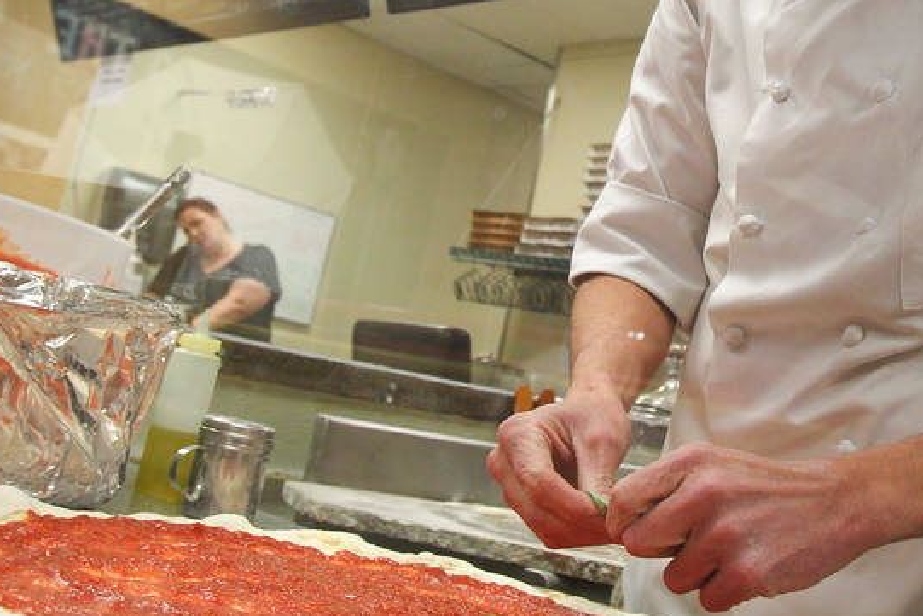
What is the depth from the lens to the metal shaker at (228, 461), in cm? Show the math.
Edges: (211, 414), (211, 516)
Real span across the line of sight ≈ 13.4 cm
Apparent span = 516 - 414 = 102 px
Focal length ≈ 1190 px
Depth = focal length * real span / apparent span = 1190 * 13.4 / 102 = 156.3 cm
